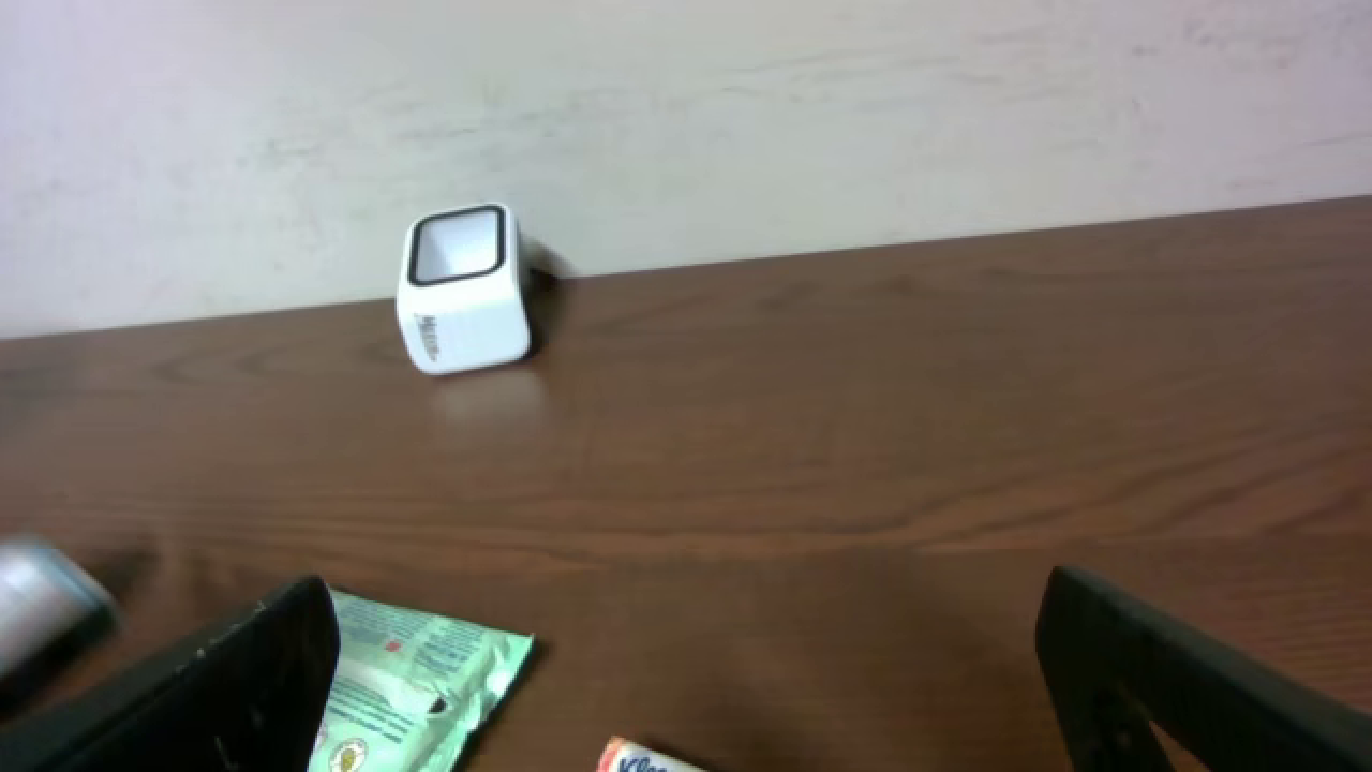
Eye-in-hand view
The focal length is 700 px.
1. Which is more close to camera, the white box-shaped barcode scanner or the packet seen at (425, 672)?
packet
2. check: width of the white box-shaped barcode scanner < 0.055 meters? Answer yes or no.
No.
